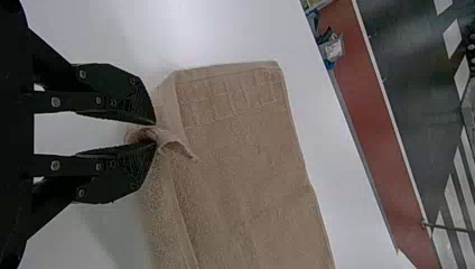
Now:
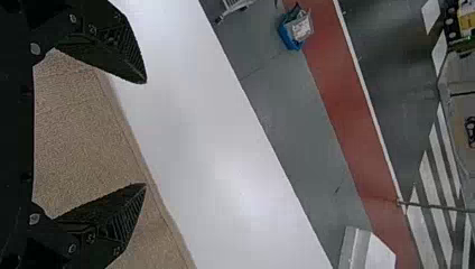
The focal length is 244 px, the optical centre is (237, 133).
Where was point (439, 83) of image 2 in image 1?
[463, 107]
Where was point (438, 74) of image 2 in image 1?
[461, 98]
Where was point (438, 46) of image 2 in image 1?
[460, 70]
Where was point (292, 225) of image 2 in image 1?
[366, 202]
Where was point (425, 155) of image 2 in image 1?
[449, 178]
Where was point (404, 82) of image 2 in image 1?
[427, 104]
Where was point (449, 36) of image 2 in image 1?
[471, 61]
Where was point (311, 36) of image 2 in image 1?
[342, 57]
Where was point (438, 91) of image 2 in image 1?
[461, 115]
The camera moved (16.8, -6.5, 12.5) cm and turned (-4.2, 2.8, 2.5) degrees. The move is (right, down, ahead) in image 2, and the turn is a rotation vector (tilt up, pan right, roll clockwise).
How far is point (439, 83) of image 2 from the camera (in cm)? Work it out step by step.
In image 1: (463, 107)
Lens distortion: small
With the camera's turn undone = (463, 107) rotated by (4.2, -2.8, -2.5) degrees = (443, 81)
Parallax in x = 443 - 439 = 4 px, too small to triangulate
Depth by eye: about 507.7 cm
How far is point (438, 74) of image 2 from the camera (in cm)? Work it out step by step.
In image 1: (461, 98)
Lens distortion: small
With the camera's turn undone = (461, 98) rotated by (4.2, -2.8, -2.5) degrees = (441, 72)
Parallax in x = 441 - 438 = 3 px, too small to triangulate
Depth by eye: about 531.5 cm
